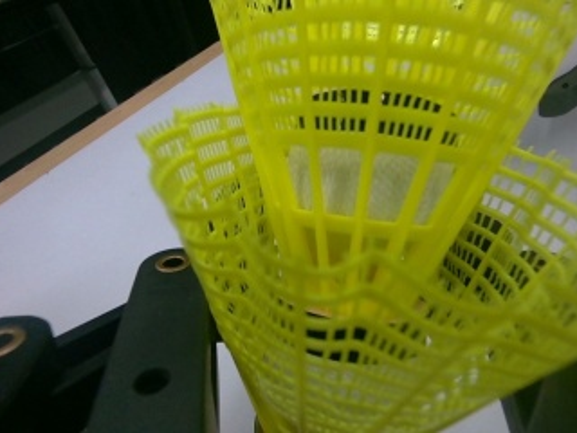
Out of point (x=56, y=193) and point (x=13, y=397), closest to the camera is point (x=13, y=397).
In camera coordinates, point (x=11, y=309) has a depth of 25.9 centimetres.
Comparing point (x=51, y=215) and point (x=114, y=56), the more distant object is point (x=114, y=56).
